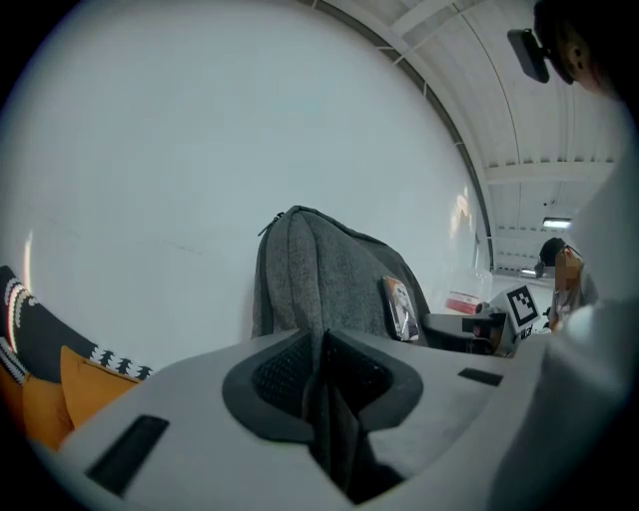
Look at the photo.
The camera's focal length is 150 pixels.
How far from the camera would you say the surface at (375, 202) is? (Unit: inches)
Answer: 20.0 in
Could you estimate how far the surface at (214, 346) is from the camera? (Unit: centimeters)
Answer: 30.5 cm
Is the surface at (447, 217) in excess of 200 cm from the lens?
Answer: no
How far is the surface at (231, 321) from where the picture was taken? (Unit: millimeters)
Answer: 325 mm
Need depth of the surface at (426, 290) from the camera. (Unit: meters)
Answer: 0.756 m
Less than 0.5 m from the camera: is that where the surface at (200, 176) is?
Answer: yes
